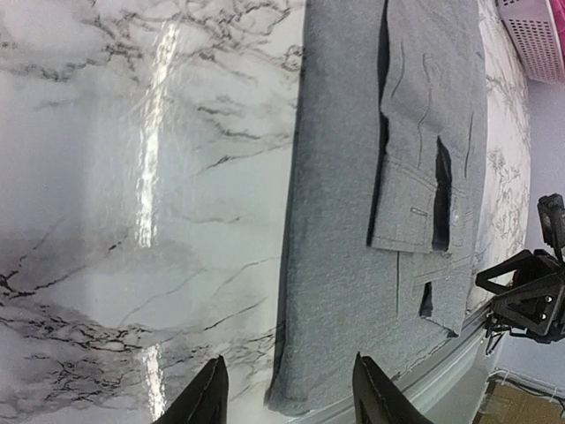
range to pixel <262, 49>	117 mm.
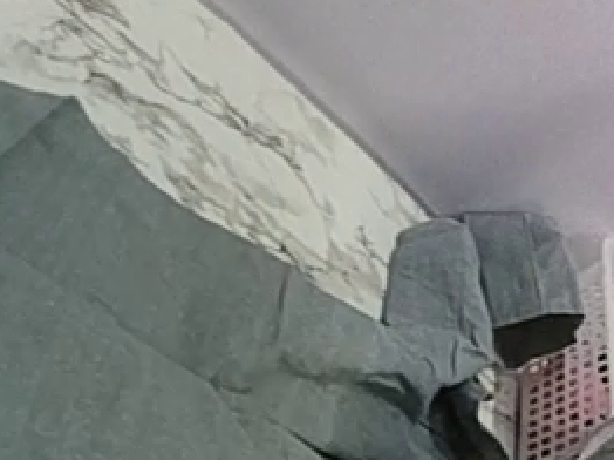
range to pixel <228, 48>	492 mm.
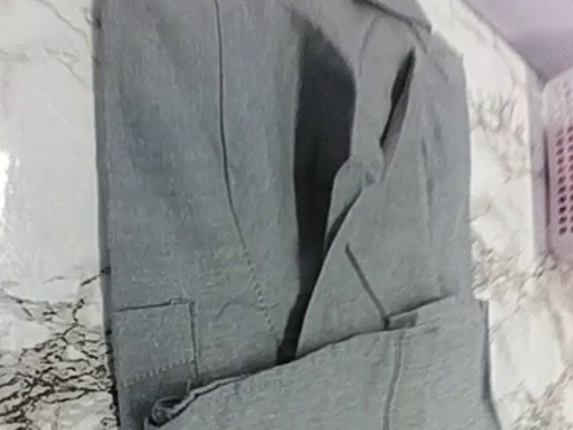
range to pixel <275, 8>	259 mm.
